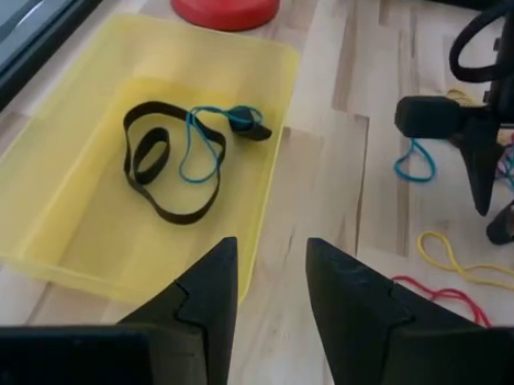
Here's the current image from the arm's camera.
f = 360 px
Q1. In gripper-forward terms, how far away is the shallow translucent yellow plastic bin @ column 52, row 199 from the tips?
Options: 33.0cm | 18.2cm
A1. 18.2cm

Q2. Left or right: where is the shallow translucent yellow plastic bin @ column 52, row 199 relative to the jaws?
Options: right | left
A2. left

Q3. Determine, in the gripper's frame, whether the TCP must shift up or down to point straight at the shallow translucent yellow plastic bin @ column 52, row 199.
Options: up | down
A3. down

